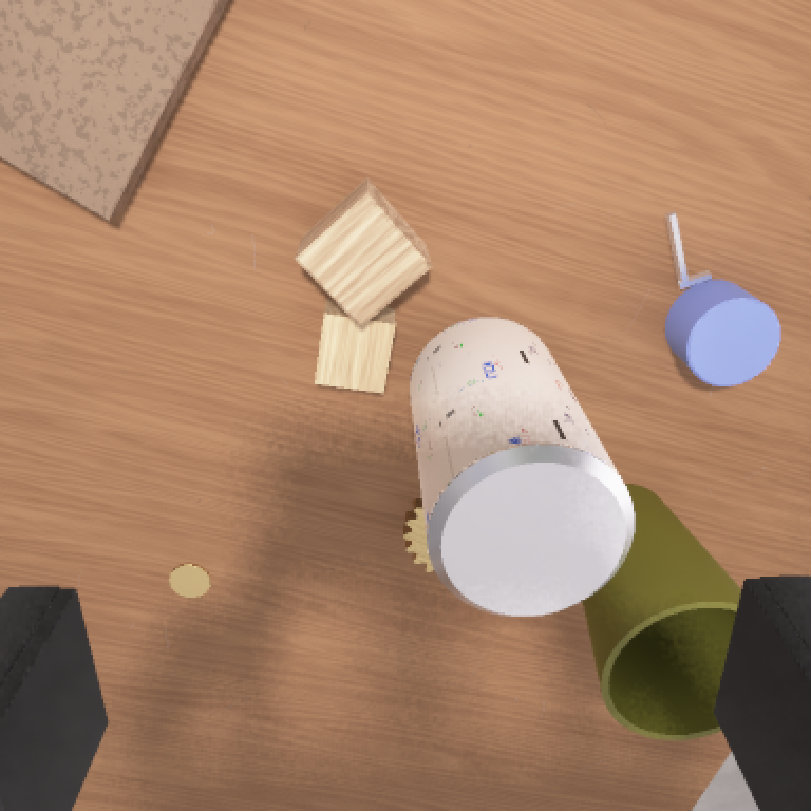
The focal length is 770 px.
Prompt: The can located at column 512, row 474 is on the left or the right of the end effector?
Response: right

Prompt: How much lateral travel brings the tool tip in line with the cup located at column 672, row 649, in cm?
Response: 12.1 centimeters right

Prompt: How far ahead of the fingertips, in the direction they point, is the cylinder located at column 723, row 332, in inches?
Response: 8.9 inches

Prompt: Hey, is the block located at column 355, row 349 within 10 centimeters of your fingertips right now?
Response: no

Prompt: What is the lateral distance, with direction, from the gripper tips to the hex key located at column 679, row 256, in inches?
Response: 4.6 inches right

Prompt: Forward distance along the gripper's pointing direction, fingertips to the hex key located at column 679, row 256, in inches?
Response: 9.8 inches

